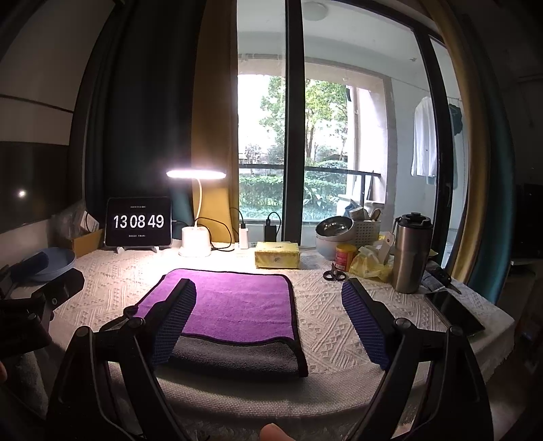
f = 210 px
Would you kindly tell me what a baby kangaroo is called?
A baby kangaroo is called a joey.
How far are the point at x=180, y=100 and the point at x=135, y=81 from each other? Answer in mm. Use a full sentence.
The straight-line distance between the point at x=180, y=100 and the point at x=135, y=81 is 246 mm.
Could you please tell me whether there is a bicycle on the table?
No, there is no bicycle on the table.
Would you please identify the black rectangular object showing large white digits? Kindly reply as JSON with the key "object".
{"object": "digital clock"}
The steel tumbler at x=411, y=254 is less than 820 mm from camera, true?
Yes.
how far between the steel tumbler at x=411, y=254 and the point at x=195, y=260
Answer in mm. Use a full sentence.
The distance from the steel tumbler at x=411, y=254 to the point at x=195, y=260 is 563 mm.
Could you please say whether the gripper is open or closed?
The gripper is open, with its jaws spread apart.
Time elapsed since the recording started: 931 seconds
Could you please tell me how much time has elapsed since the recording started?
931 seconds
